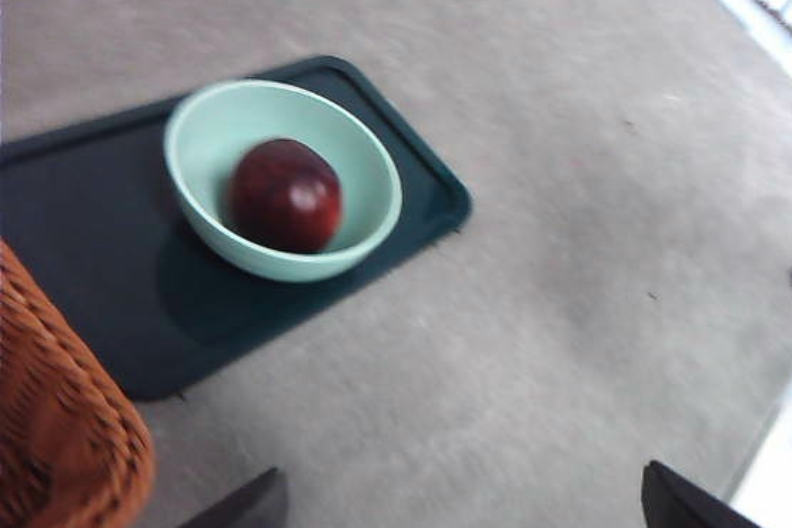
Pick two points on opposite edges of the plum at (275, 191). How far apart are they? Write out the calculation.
Real size ≈ 6.1 cm
Opposite edges: (232, 175), (341, 216)
Apparent size = √((341 − 232)² + (216 − 175)²) = 116 px
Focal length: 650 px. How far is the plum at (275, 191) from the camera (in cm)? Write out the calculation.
Distance from the camera = focal length × real size / apparent size = 650 × 6.1 / 116 = 34.2 cm
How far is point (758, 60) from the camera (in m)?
0.810
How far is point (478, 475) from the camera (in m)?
0.370
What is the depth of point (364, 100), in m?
0.477
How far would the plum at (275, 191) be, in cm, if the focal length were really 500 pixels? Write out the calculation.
Distance from the camera = focal length × real size / apparent size = 500 × 6.1 / 116 = 26.3 cm
